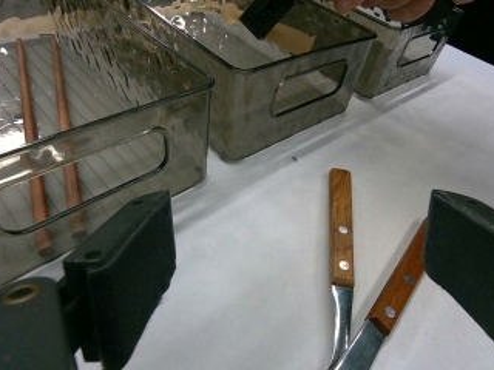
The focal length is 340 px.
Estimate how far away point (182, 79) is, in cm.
20.6
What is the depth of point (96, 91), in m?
0.283
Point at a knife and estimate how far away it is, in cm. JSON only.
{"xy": [351, 356], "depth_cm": 16.4}
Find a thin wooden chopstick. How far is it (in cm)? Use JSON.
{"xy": [37, 188], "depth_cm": 19.4}
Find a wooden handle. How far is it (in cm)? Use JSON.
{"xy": [341, 261], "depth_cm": 19.4}
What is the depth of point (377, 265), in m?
0.210
